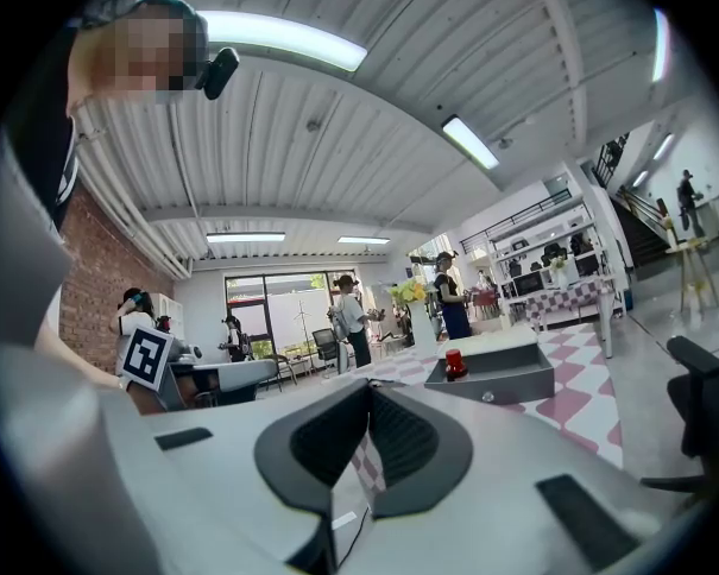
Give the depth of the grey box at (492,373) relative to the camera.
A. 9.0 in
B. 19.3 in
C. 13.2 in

C. 13.2 in

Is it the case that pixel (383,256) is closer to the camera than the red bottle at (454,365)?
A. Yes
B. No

B. No

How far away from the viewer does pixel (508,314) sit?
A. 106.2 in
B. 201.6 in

A. 106.2 in

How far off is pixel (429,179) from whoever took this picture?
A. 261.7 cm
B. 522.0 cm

A. 261.7 cm

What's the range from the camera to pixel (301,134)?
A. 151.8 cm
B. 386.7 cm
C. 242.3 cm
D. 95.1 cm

A. 151.8 cm

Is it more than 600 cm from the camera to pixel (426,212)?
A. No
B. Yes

A. No

